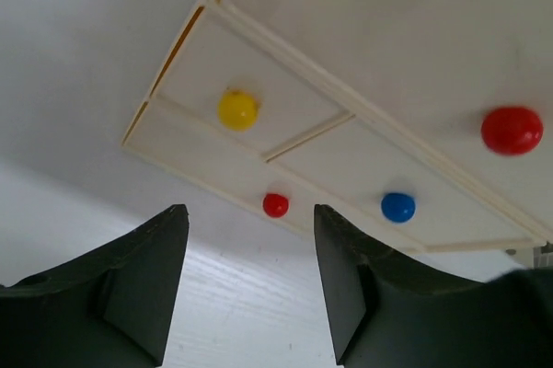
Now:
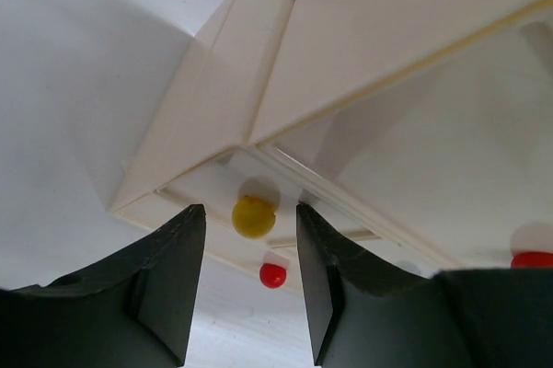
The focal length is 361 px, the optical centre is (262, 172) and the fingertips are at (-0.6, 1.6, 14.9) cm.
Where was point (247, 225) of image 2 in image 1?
[231, 119]
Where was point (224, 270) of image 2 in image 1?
[230, 207]
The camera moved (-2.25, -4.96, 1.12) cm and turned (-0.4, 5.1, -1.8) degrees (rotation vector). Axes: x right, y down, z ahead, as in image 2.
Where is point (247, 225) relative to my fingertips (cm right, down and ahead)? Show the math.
Match in image 1: (231, 119)
Lens distortion: small
With the camera's turn undone = (231, 119) rotated by (0.4, -5.1, 1.8) degrees = (200, 114)
Parallax in y = 114 - 225 = -111 px
Pixels from centre = 114 - 172 = -58 px
Depth = (focal length * move down - pixels from centre * move ahead) / parallax = (361 * (-4.96) - (-58) * 1.12) / (-111) = (-1790.56 - (-64.96)) / (-111) = -1725.6 / (-111) = 15.5 cm
Right of the camera = (x - centre x) * depth / focal length = (247 - 262) * 15.5 / 361 = -0.6 cm
Down from the camera = (y - centre y) * depth / focal length = (225 - 172) * 15.5 / 361 = 2.3 cm
Offset = (right, down, depth) - fingertips = (-0.6, 2.3, 15.5) - (-0.6, 1.6, 14.9) = (0.0, 0.7, 0.6) cm
If I closed now, would that point be between the fingertips? yes
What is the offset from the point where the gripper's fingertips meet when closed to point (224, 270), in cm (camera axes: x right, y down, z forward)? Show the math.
Match in image 1: (230, 207)
Lens distortion: small
With the camera's turn undone = (230, 207) rotated by (0.4, -5.1, 1.8) degrees = (196, 203)
Parallax in y = 203 - 270 = -67 px
Pixels from centre = 203 - 172 = 31 px
Depth = (focal length * move down - pixels from centre * move ahead) / parallax = (361 * (-4.96) - 31 * 1.12) / (-67) = (-1790.56 - 34.72) / (-67) = -1825.28 / (-67) = 27.2 cm
Right of the camera = (x - centre x) * depth / focal length = (224 - 262) * 27.2 / 361 = -2.9 cm
Down from the camera = (y - centre y) * depth / focal length = (270 - 172) * 27.2 / 361 = 7.4 cm
Offset = (right, down, depth) - fingertips = (-2.9, 7.4, 27.2) - (-0.6, 1.6, 14.9) = (-2.3, 5.8, 12.3) cm
If I closed now, would that point be between the fingertips? no
